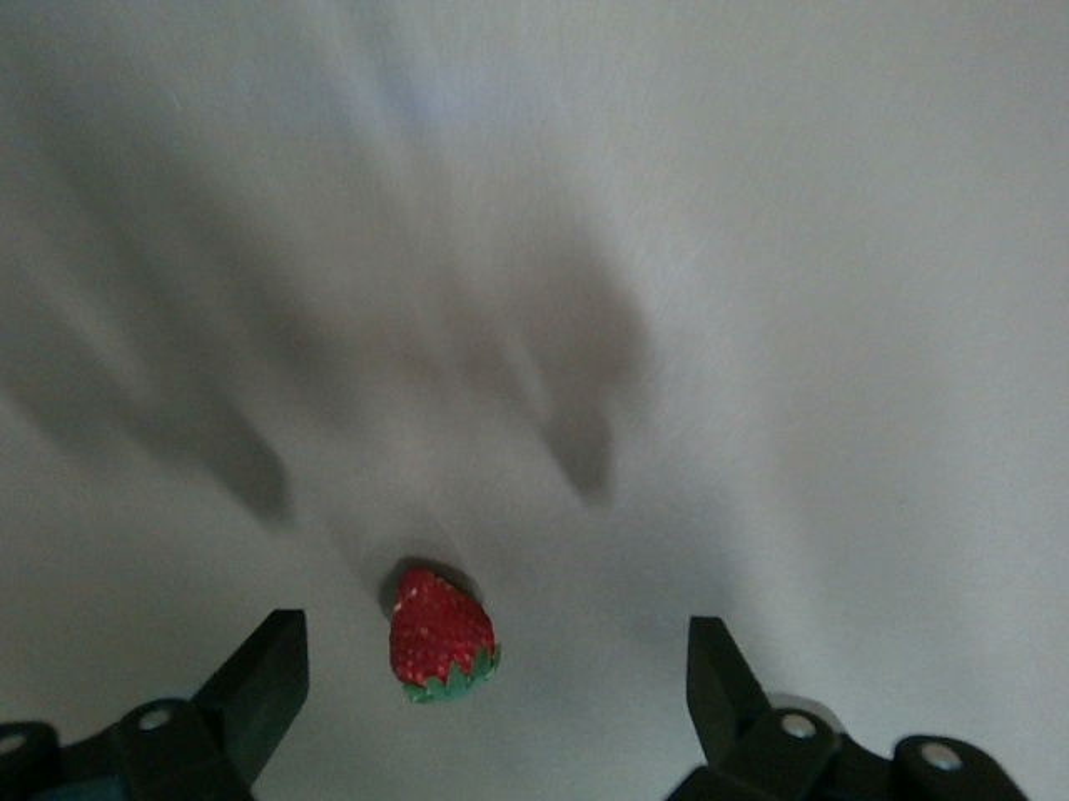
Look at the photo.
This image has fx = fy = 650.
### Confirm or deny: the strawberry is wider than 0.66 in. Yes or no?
yes

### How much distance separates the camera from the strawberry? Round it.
The depth is 7 in.

